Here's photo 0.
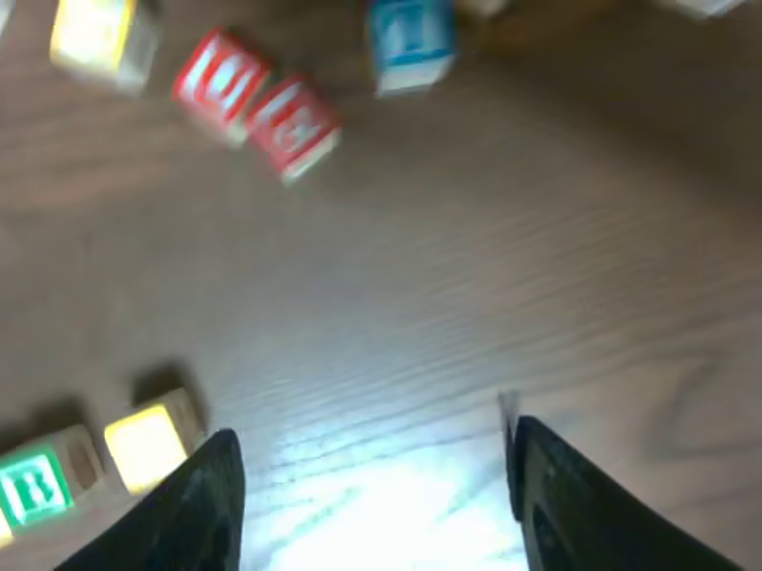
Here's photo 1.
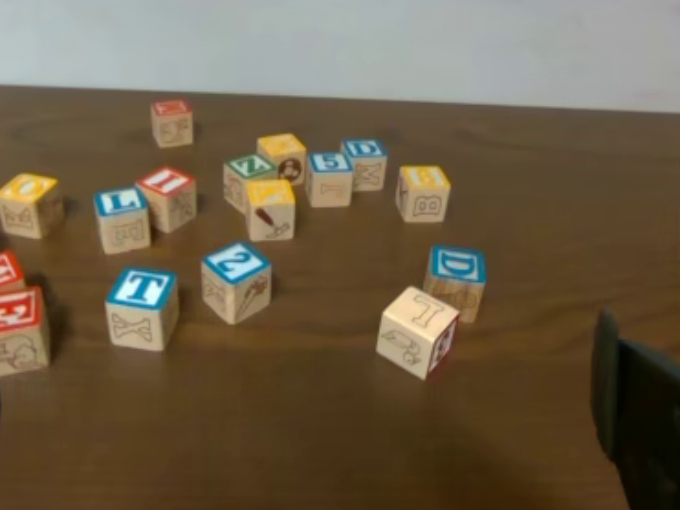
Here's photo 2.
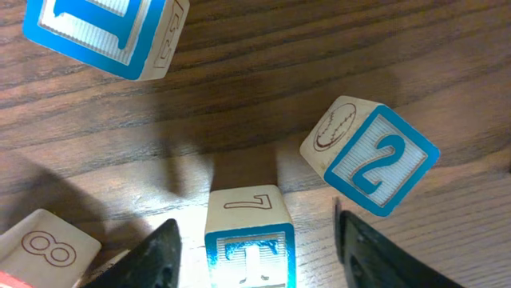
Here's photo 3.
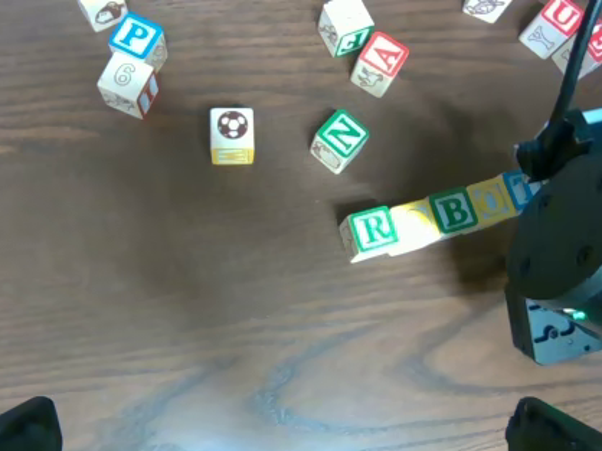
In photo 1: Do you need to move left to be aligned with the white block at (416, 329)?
No.
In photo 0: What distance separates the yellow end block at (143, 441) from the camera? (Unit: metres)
Looks like 0.224m.
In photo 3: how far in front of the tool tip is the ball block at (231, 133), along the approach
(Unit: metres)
Close to 0.258m.
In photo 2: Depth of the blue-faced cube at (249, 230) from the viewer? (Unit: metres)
Somewhere near 0.086m.
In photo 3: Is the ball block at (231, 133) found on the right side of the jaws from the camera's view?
No.
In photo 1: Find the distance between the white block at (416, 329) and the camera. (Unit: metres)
Roughly 0.301m.
